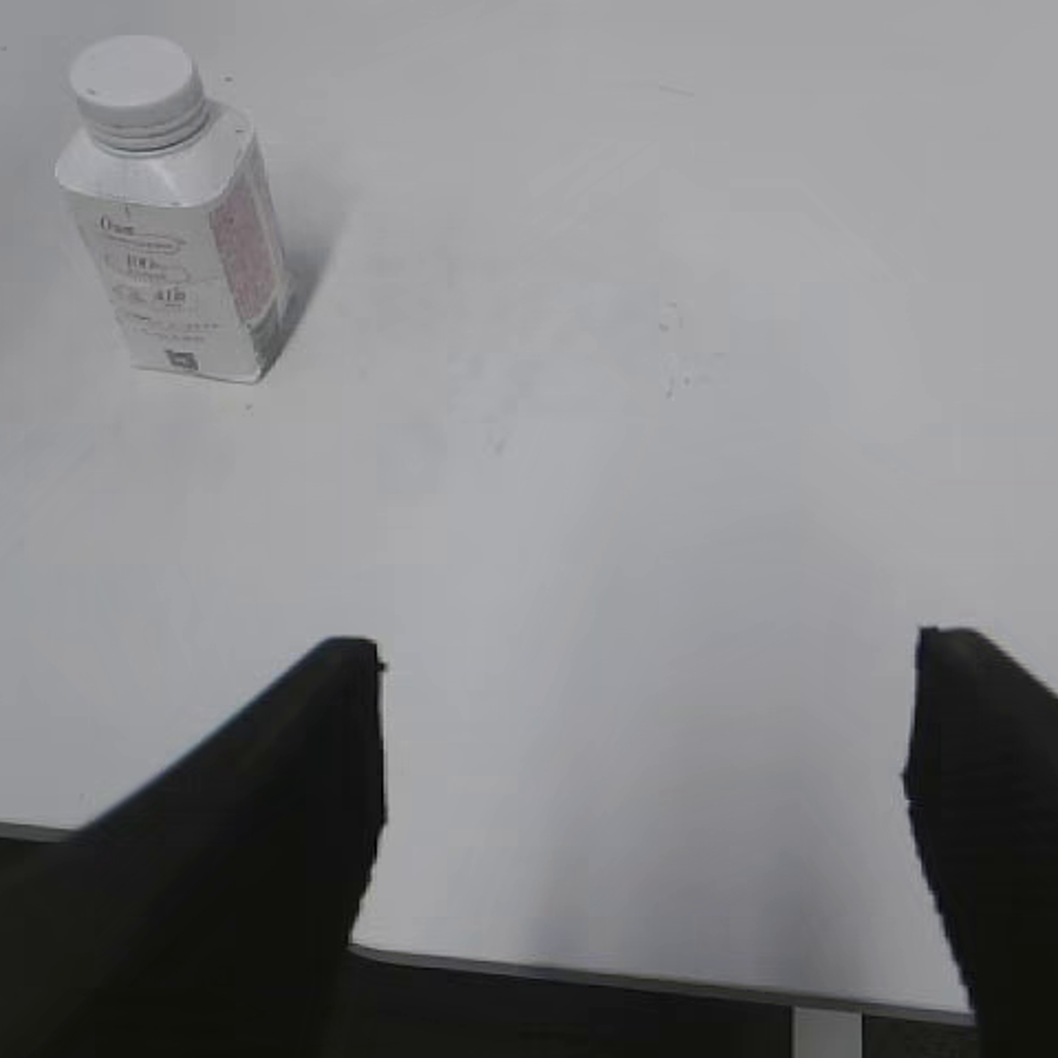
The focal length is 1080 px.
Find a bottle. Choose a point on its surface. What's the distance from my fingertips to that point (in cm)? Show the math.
Where the fingertips would meet: pixel (653, 715), depth ~ 12.1 cm
Bottle: pixel (173, 256), depth ~ 38.8 cm
Ahead = object depth - fingertip depth = 38.8 - 12.1 = 26.7 cm
Right of the fingertips ~ -17.4 cm
Down from the fingertips ~ -10.8 cm
Straight-line distance = sqrt(ahead**2 + right**2 + down**2) = sqrt(26.7**2 + (-17.4)**2 + (-10.8)**2) = 33.6 cm
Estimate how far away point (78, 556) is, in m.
0.394
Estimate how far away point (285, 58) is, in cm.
57.8
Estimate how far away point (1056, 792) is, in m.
0.086
